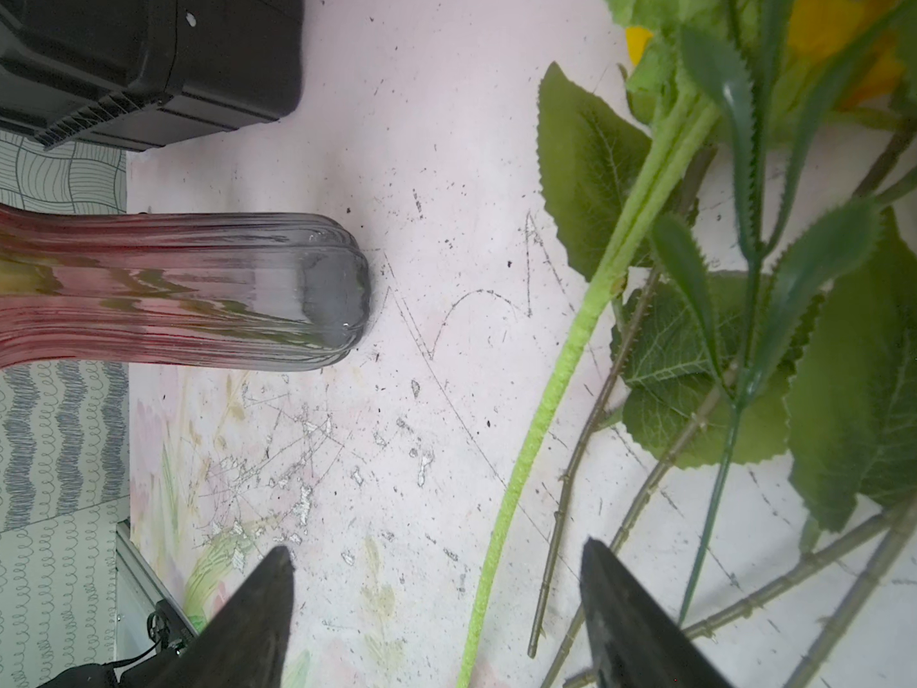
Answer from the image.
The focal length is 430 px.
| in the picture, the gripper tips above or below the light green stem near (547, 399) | below |
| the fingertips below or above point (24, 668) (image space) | above |
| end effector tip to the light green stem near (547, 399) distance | 83 mm |
